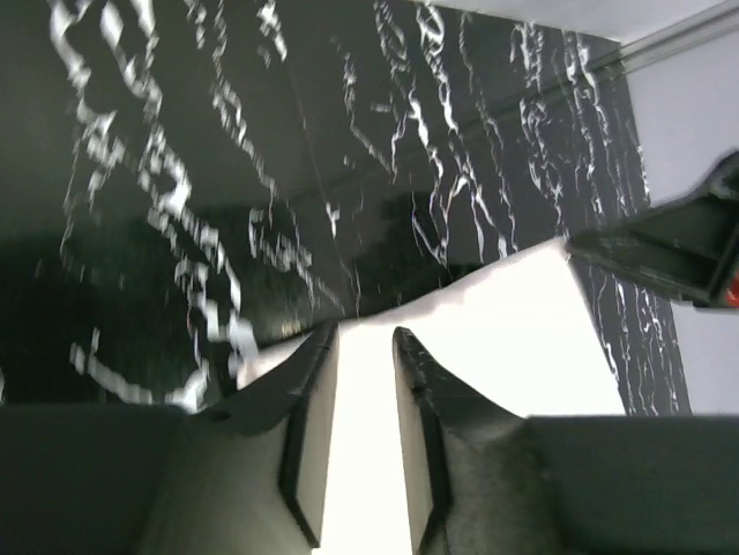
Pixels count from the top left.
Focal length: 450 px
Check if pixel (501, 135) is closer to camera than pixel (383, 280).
no

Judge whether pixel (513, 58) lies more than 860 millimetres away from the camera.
no

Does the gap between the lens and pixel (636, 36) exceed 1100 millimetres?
no

